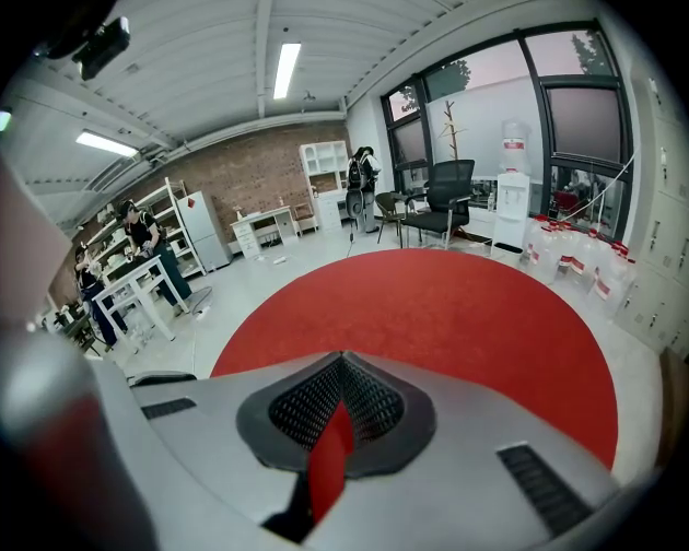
[INFO] the tablecloth at (431, 315) distance to camera: 18.1 centimeters.
[INFO] greater camera distance (point (396, 325), point (491, 266)): Point (491, 266).
[INFO] point (218, 188) camera range: 262.5 centimeters.
[INFO] est. distance the tablecloth at (431, 315) to point (259, 136): 413.2 centimeters.
[INFO] camera-to-point (259, 136) distance: 252.3 centimeters.
[INFO] distance from camera to point (444, 362): 12.9 centimeters.
